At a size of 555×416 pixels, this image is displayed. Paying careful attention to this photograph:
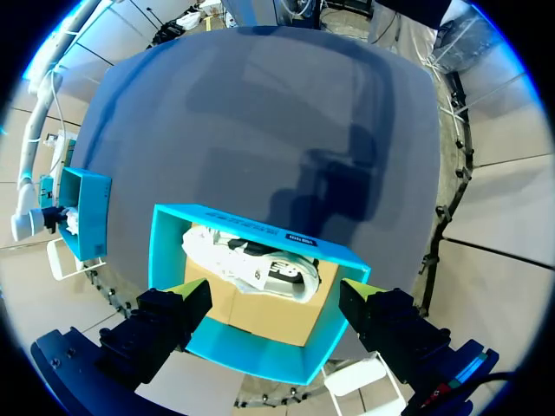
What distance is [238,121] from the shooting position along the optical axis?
39.6 centimetres

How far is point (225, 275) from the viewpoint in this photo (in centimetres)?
30.8

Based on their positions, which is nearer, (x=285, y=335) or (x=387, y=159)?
(x=387, y=159)

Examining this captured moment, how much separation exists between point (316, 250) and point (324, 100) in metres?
0.350

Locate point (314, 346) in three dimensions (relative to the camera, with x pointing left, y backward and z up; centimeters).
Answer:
(-8.7, -32.6, -30.2)

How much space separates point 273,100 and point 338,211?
301 mm

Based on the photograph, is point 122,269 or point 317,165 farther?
point 122,269

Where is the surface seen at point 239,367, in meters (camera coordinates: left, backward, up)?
(0.076, -0.278, -0.327)

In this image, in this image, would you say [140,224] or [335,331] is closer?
[335,331]

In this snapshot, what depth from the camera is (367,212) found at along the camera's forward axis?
371 millimetres

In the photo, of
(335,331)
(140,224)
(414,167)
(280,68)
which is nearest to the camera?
(335,331)

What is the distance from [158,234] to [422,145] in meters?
0.650

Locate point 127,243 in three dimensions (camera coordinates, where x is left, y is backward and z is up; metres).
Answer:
(0.491, -0.451, -0.105)

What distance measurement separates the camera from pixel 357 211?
0.373 meters

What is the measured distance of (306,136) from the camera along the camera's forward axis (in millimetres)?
380

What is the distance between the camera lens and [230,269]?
30.5cm

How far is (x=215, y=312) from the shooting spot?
41.1 centimetres

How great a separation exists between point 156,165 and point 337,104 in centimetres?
50.6

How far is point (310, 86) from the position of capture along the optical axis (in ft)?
1.226

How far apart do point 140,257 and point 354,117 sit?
0.717 m

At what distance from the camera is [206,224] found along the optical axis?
0.265 meters

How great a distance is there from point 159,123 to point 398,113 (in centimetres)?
67.5

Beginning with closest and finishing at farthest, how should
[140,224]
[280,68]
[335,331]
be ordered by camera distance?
1. [335,331]
2. [280,68]
3. [140,224]
